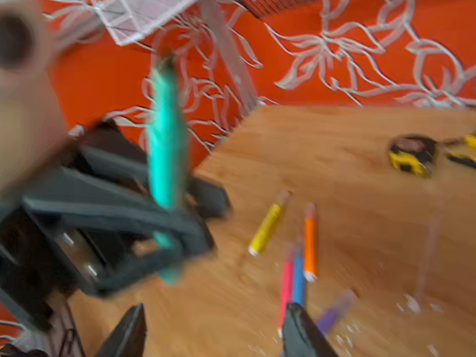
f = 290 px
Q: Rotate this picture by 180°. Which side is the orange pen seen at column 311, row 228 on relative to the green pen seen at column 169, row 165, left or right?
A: left
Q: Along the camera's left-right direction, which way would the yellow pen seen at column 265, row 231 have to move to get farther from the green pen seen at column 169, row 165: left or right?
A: right
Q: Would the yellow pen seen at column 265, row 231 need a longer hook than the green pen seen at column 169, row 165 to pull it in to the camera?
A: yes
